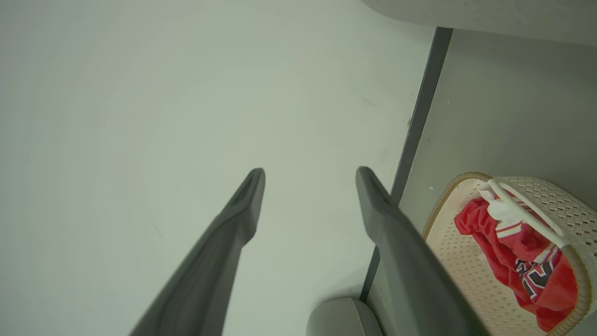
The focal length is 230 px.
[request] Find the distance between pixel (188,32) and the camera. [millimetres] Roughly is fine. Digits only.
[reply] 428
[request] Find the distance between pixel (272,291) and the camera. [millimetres] Roughly is fine. Digits only.
[reply] 934
[request] Find the distance between pixel (556,136) and the camera. [millimetres] Roughly is fine. Digits only.
[reply] 340
